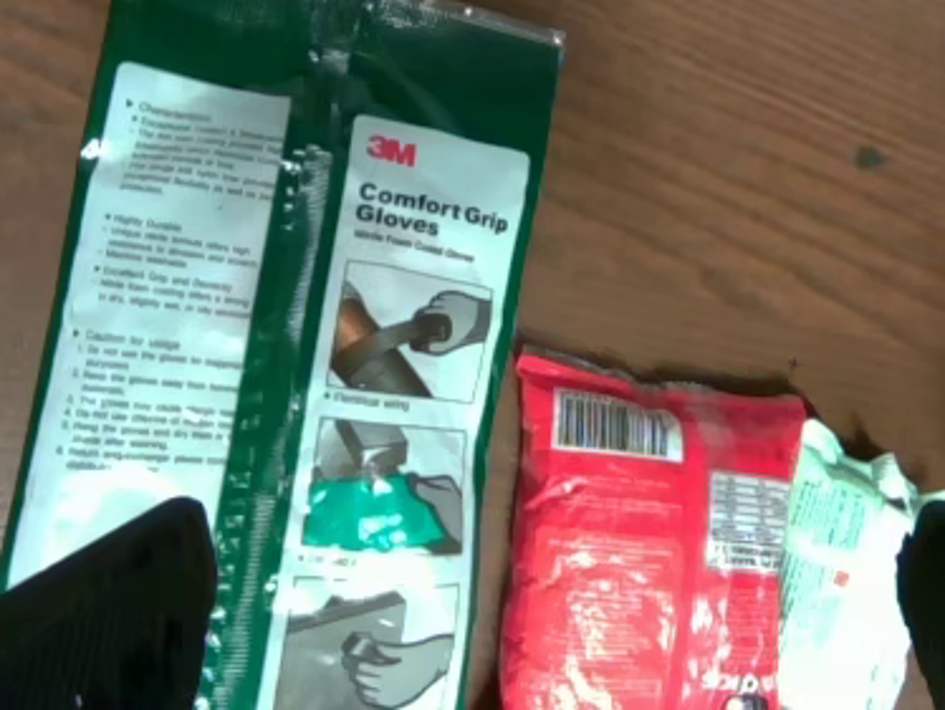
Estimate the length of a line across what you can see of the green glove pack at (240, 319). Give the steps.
Physical size ≈ 13.4 cm
Opposite edges: (59, 284), (503, 371)
Apparent size = √((503 − 59)² + (371 − 284)²) = 452 px
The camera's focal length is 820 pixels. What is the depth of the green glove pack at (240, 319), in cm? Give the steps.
Depth = focal length × physical size ÷ apparent size = 820 × 13.4 ÷ 452 = 24.3 cm
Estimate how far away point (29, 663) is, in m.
0.065
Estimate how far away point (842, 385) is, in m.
0.337
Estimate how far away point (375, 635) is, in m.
0.246
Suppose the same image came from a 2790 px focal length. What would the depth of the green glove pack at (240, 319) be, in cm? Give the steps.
Depth = focal length × physical size ÷ apparent size = 2790 × 13.4 ÷ 452 = 82.7 cm
